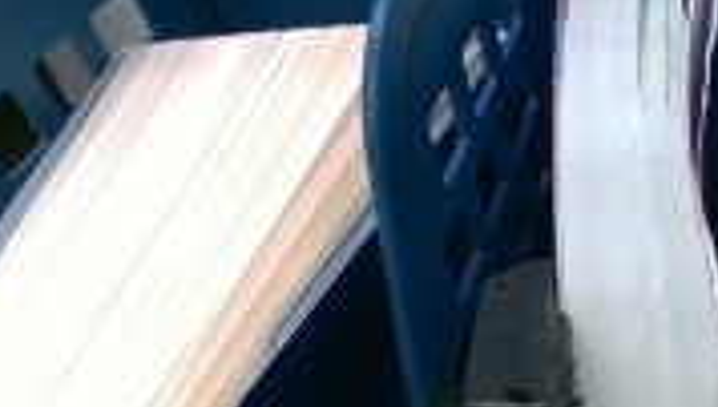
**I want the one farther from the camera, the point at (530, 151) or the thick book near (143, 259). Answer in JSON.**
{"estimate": "point at (530, 151)"}

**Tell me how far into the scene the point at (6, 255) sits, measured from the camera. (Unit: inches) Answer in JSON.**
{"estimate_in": 5.7}

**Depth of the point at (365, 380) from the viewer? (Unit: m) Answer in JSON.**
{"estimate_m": 0.140}

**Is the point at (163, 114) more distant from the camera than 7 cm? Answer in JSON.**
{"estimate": true}

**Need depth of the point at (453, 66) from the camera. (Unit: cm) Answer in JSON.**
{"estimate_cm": 13.6}

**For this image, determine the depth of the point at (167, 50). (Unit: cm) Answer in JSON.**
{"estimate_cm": 18.8}

